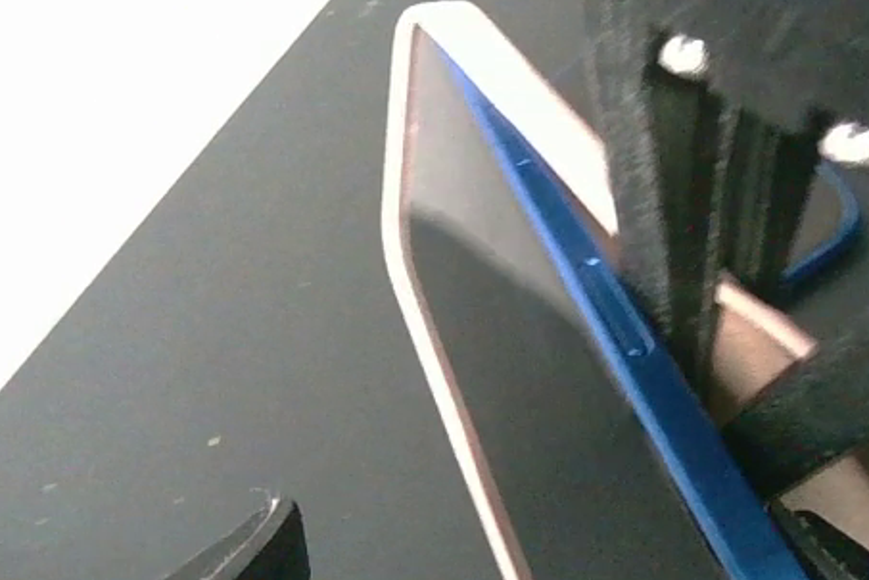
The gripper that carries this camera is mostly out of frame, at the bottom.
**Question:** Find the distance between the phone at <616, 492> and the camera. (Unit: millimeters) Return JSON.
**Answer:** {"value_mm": 118}

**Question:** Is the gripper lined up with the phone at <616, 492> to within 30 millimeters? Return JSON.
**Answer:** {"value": true}

